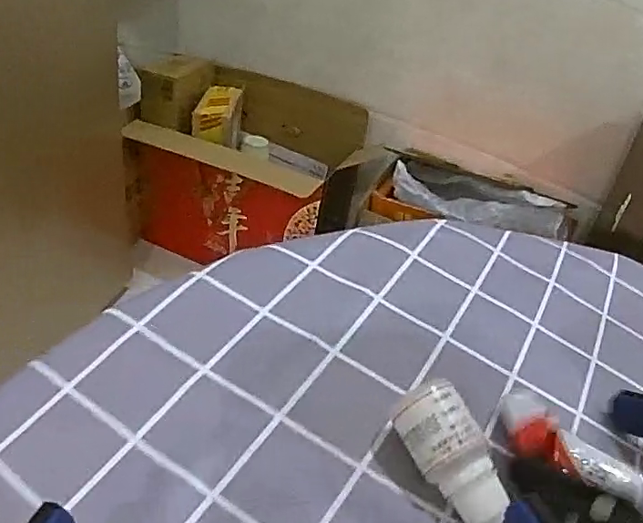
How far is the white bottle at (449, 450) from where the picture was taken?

16.5 centimetres

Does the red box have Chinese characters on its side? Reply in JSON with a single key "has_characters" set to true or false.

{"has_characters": true}

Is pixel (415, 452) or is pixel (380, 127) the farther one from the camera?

pixel (380, 127)

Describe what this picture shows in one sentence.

A surface covered in grey cloth with a white grid pattern holds a white bottle and some other small items, with cardboard boxes of assorted things by the wall behind it.

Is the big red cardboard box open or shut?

Open

